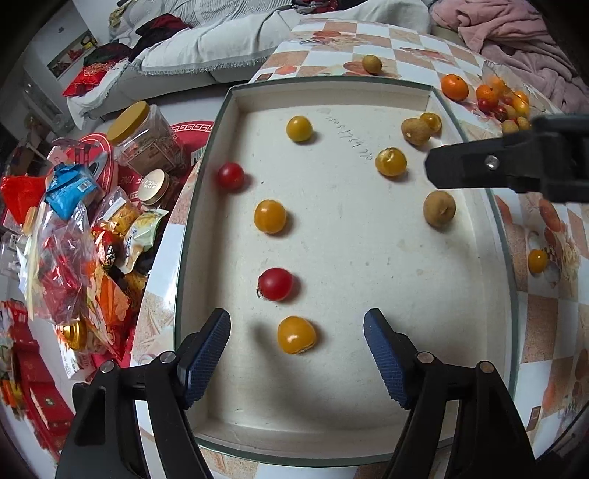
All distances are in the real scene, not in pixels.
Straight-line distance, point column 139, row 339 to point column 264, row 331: 12 cm.
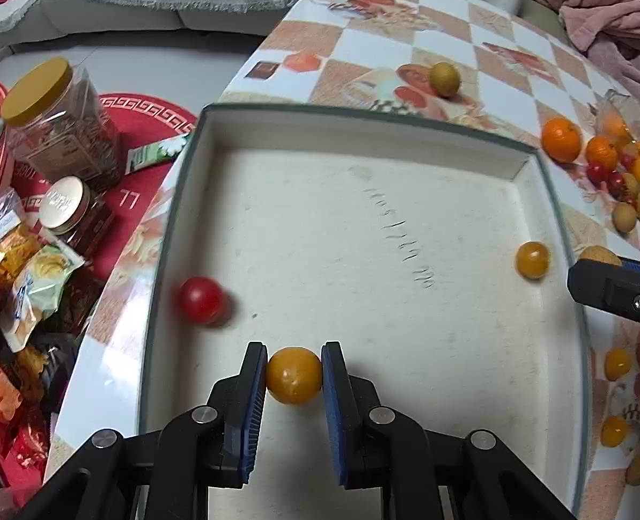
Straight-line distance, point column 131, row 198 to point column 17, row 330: 23 cm.
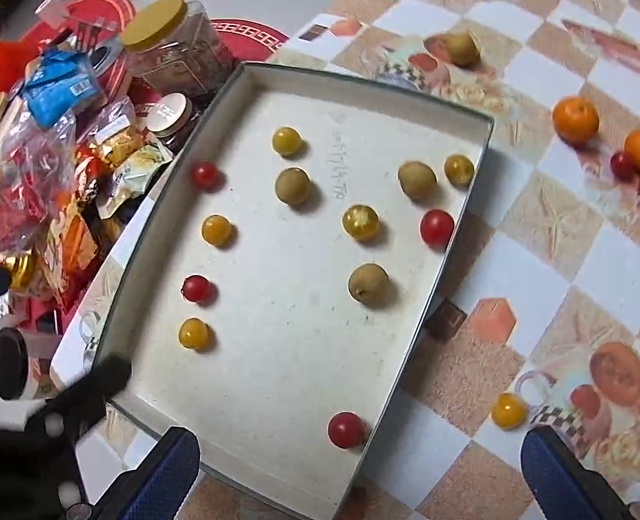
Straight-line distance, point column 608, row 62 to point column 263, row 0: 119 cm.
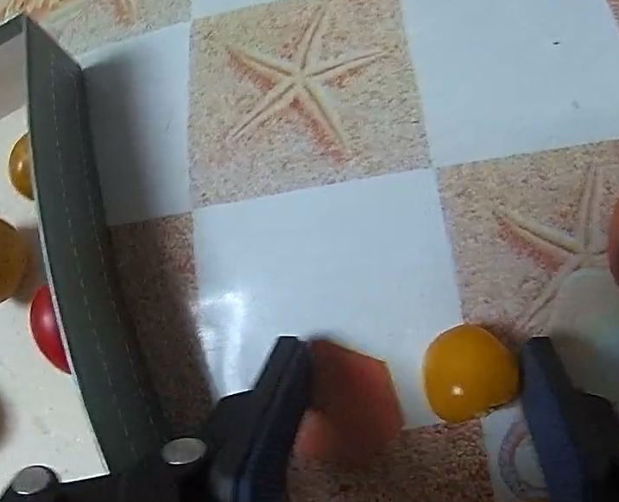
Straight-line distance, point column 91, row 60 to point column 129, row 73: 2 cm.
